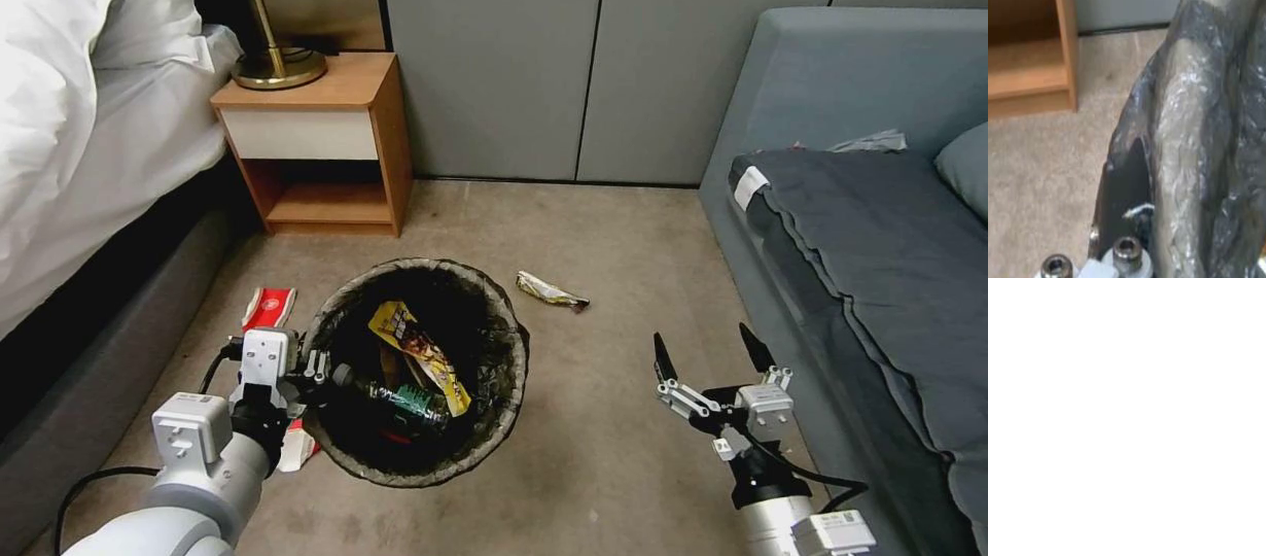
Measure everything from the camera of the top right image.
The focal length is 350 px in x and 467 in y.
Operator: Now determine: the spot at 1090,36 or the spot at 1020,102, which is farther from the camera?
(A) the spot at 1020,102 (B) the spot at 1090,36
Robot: B
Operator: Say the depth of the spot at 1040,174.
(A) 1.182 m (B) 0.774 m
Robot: B
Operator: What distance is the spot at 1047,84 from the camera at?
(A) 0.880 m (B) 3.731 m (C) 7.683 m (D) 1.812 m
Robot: A
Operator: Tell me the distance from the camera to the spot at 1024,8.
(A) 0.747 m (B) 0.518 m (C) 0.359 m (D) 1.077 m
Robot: D
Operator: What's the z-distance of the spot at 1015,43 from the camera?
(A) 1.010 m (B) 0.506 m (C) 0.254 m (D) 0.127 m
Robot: A
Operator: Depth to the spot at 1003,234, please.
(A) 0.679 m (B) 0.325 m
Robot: A
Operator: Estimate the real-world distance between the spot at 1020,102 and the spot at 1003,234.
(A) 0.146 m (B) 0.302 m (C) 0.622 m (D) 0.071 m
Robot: B
